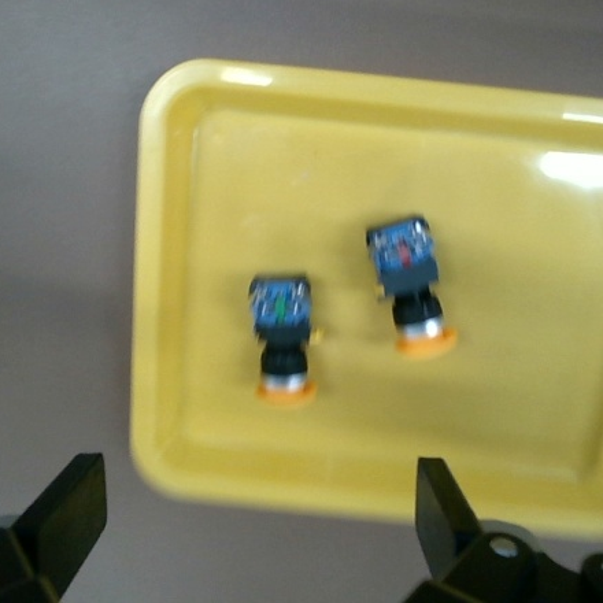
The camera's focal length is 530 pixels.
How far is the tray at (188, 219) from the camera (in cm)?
32.6
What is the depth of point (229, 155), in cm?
31.7
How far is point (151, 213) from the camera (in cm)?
30.2
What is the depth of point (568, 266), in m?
0.33
